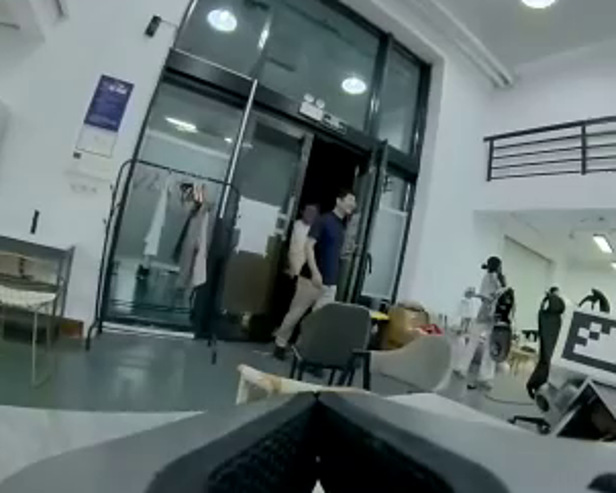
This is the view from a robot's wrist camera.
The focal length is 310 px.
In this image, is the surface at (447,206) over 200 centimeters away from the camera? Yes.
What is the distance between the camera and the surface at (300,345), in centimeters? 181.9
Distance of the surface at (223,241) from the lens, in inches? 115.2
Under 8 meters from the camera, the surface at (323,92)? Yes.
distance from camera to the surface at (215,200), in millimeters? 2875
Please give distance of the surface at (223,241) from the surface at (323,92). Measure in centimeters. 213.5
